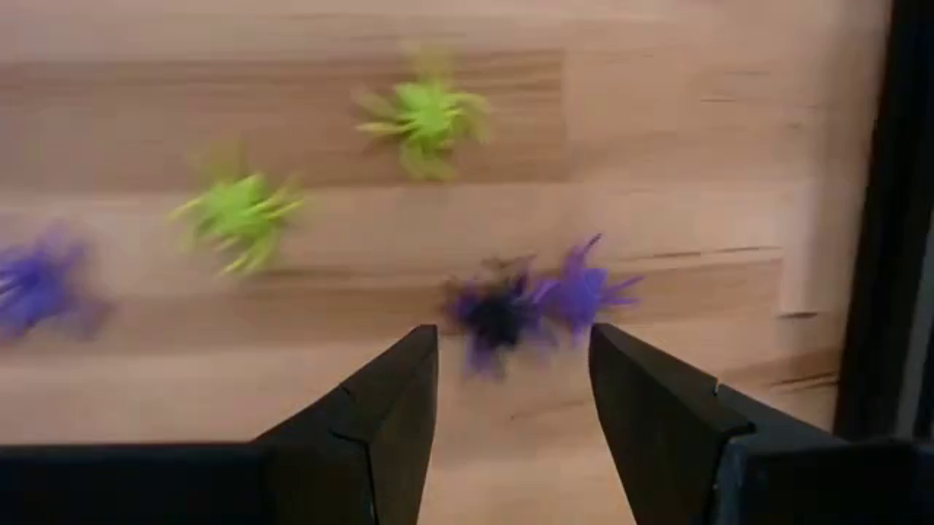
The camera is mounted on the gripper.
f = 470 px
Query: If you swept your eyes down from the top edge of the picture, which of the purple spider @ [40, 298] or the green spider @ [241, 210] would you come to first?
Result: the green spider
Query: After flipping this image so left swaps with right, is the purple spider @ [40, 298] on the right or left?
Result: right
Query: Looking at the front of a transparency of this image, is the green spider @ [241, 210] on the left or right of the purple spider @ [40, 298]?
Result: right
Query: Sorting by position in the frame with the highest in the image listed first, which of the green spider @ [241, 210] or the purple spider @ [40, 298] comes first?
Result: the green spider
